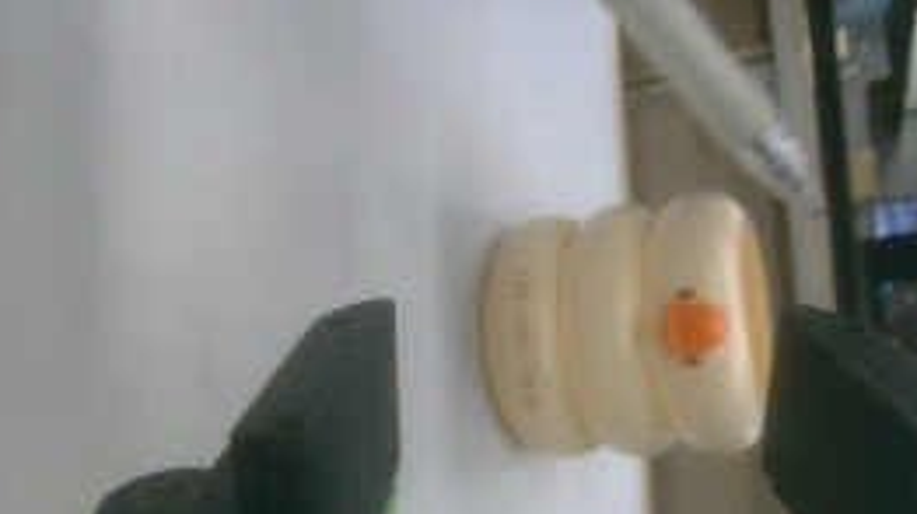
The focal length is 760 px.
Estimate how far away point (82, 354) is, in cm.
14.6
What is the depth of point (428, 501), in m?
0.253
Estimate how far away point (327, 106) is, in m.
0.224
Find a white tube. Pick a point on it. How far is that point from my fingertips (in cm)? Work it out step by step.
Where the fingertips would meet: pixel (573, 348), depth ≈ 11.2 cm
White tube: pixel (652, 8), depth ≈ 13.2 cm
Ahead = object depth - fingertip depth = 13.2 - 11.2 = 2.0 cm
Right of the fingertips ≈ 1.5 cm
Down from the fingertips ≈ -5.8 cm
Straight-line distance = √(ahead² + right² + down²) = √(2.0² + 1.5² + (-5.8)²) = 6.3 cm
